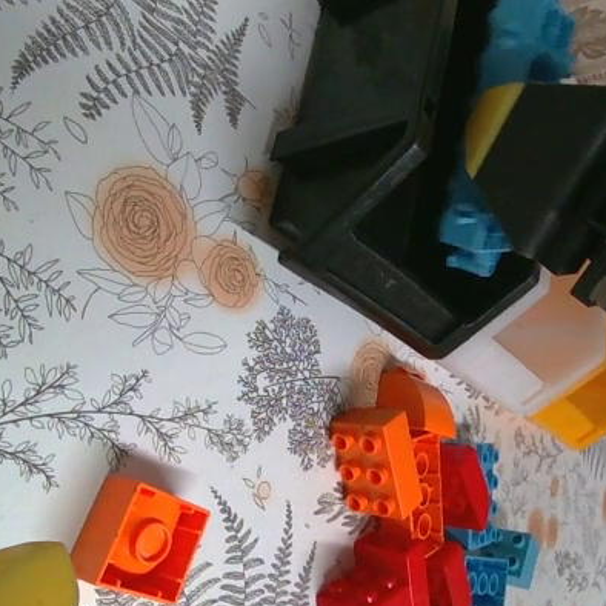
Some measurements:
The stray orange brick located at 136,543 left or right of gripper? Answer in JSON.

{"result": "left"}

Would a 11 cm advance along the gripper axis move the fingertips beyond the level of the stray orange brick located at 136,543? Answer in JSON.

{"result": true}

